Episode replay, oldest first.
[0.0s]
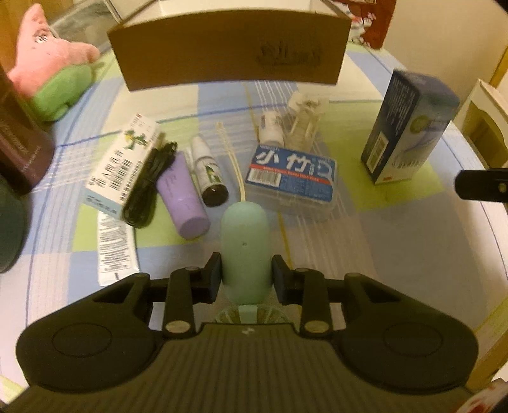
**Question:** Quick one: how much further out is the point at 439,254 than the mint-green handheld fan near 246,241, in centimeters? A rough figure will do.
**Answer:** 5 cm

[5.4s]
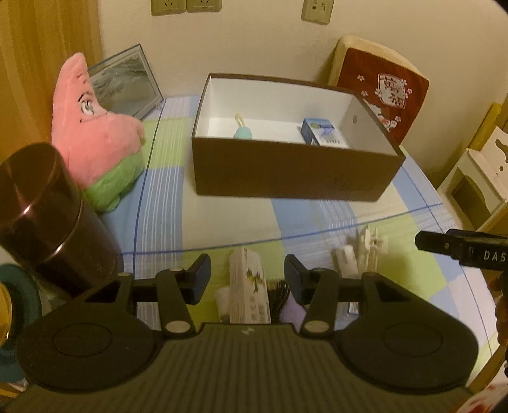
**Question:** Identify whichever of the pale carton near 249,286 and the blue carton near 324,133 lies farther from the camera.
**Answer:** the blue carton

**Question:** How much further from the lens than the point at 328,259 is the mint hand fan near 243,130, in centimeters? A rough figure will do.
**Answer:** 13 cm

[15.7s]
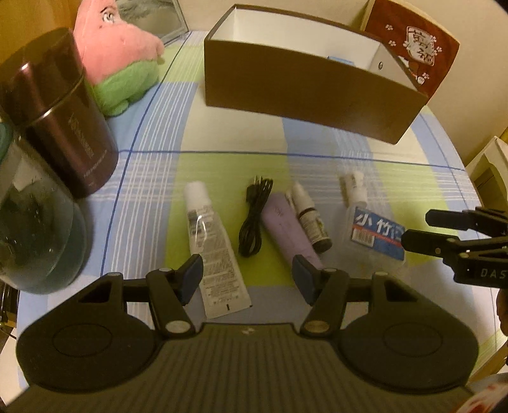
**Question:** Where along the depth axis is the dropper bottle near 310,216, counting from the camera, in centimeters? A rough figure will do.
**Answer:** 25 cm

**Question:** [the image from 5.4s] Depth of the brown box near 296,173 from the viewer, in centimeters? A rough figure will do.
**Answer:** 35 cm

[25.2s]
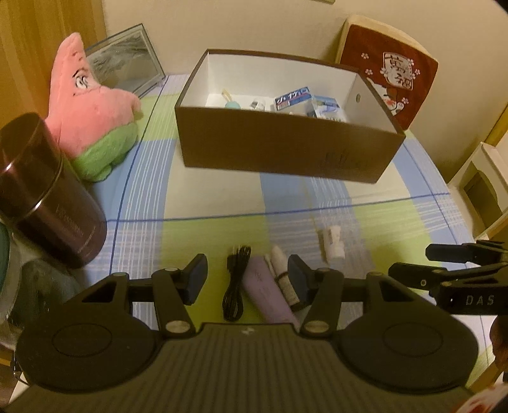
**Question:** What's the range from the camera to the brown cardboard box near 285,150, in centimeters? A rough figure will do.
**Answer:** 34 cm

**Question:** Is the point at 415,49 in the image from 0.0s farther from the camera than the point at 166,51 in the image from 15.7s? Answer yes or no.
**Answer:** yes

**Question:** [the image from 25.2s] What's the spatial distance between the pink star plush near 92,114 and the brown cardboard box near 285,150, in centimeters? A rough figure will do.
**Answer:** 29 cm

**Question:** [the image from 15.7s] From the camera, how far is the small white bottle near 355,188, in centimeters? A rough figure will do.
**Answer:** 28 cm

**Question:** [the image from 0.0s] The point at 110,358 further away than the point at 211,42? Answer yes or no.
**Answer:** no

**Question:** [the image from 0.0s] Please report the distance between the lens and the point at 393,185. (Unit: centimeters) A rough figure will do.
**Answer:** 23 cm

